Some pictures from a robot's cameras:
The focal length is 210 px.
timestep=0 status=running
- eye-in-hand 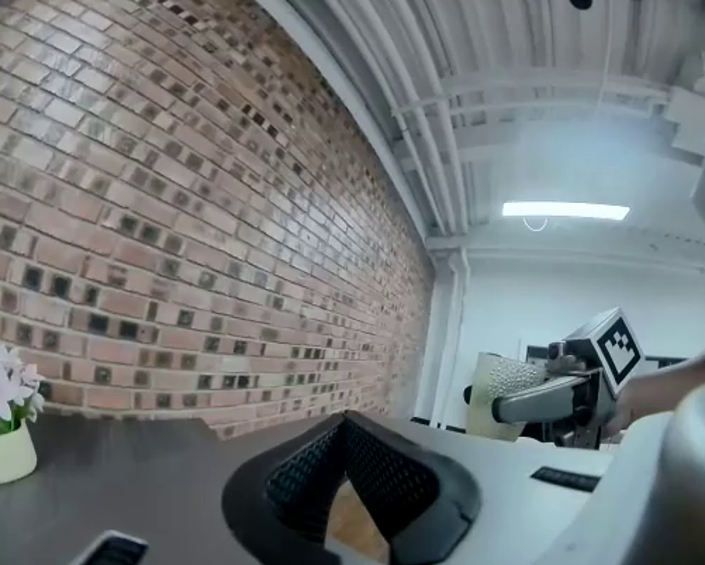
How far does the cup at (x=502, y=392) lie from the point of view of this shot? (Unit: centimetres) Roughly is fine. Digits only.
16
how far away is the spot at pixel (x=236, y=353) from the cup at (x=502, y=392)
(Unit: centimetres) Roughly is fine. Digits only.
71
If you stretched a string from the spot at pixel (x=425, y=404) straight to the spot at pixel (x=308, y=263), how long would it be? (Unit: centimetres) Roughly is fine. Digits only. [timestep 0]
288
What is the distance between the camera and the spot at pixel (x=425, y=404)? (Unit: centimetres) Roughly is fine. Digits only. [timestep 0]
270
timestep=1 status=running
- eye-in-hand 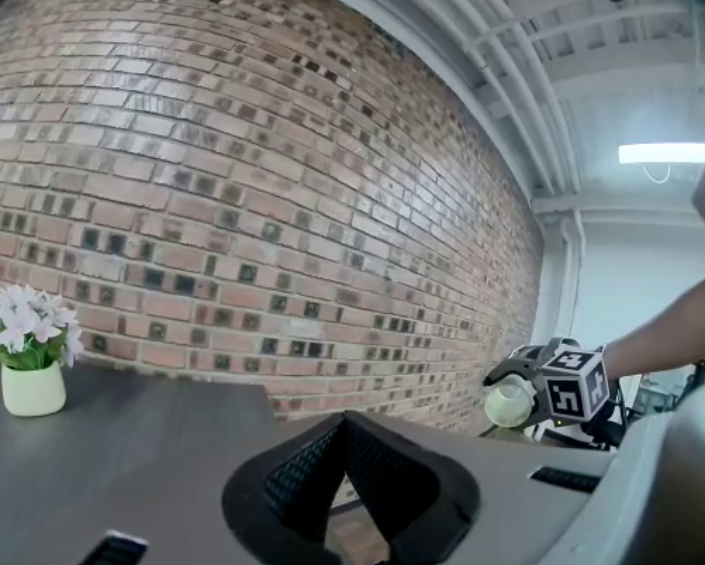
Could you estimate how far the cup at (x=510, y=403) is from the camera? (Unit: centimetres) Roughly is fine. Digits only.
27
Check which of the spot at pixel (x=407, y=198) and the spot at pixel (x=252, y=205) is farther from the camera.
spot at pixel (x=407, y=198)
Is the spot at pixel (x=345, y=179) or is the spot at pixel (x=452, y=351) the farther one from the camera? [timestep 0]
spot at pixel (x=452, y=351)
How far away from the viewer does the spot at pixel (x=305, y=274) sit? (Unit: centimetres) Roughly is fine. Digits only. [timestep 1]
59
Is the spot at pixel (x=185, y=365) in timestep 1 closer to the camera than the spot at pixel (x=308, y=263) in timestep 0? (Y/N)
Y
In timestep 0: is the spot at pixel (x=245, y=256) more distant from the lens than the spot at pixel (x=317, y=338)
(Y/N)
N
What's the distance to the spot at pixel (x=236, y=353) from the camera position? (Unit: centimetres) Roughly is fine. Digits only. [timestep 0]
62
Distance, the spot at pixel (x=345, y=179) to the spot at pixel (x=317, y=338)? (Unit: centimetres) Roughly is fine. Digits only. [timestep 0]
86
